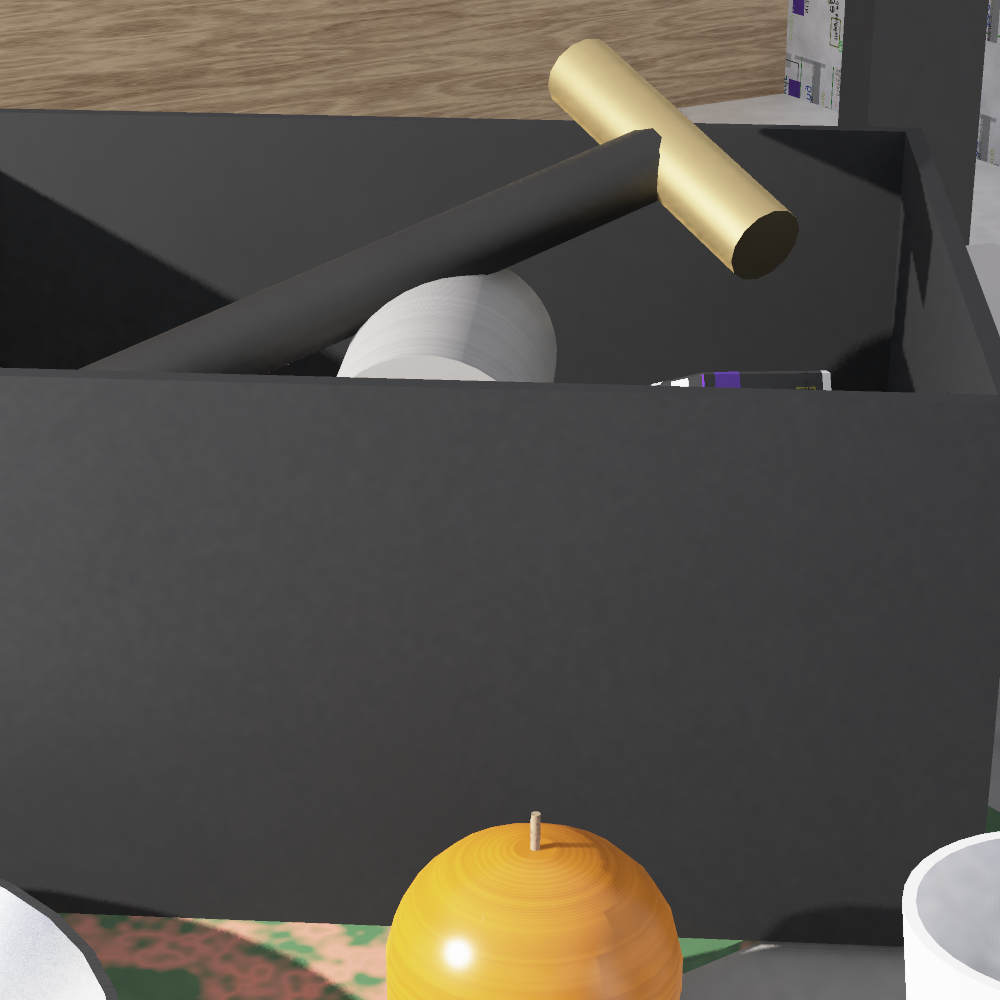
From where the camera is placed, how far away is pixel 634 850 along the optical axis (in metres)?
0.719

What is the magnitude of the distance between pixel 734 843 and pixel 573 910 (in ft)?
0.356

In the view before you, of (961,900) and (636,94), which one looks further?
(636,94)

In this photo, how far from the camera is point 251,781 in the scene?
0.718 m

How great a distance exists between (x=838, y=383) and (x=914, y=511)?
302 mm

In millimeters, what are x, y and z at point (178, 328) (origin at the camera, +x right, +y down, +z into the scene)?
(-100, -53, 770)

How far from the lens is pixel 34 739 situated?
718 mm

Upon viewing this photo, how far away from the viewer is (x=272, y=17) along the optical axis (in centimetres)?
456.5

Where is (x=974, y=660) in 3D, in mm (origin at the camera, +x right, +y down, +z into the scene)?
(132, 45, 689)

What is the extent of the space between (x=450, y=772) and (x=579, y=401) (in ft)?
0.394

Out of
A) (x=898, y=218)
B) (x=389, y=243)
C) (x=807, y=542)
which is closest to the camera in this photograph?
(x=807, y=542)

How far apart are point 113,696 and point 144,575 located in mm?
40

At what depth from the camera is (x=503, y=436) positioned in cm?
67.2

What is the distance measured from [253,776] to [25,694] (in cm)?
7.0

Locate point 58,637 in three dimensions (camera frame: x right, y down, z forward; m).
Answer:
(-0.125, 0.039, 0.705)

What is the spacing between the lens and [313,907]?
733mm

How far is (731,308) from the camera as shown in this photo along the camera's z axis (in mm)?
961

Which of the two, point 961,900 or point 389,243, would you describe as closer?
point 961,900

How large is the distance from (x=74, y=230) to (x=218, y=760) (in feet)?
1.047

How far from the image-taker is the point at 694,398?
2.180ft

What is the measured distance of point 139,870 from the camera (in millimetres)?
732

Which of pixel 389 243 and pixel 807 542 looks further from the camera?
pixel 389 243

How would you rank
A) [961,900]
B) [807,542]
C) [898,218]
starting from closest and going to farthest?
[961,900] < [807,542] < [898,218]
